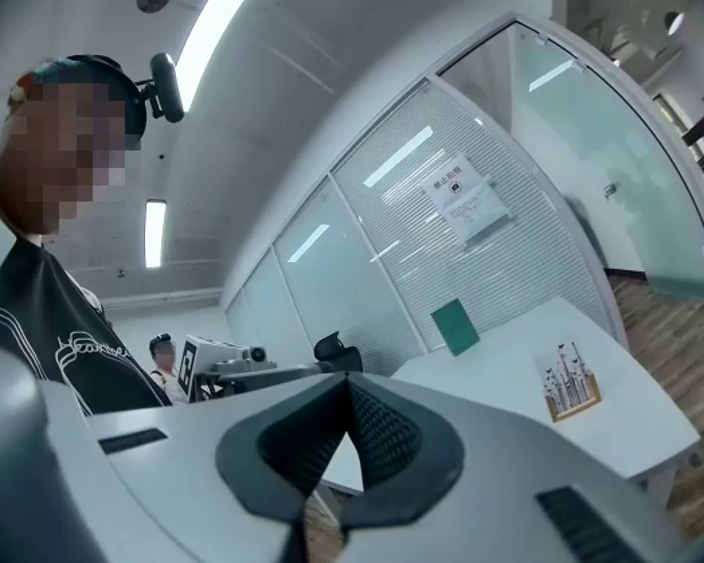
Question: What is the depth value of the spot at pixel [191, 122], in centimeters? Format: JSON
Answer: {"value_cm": 165.8}

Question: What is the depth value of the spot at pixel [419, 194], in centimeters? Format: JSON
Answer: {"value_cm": 122.8}

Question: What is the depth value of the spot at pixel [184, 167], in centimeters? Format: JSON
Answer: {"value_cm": 205.2}

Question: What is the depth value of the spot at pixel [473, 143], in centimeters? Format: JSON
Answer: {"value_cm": 97.4}

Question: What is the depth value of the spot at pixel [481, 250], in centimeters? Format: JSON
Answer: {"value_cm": 104.4}

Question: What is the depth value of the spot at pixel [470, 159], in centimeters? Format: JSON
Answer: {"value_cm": 100.3}

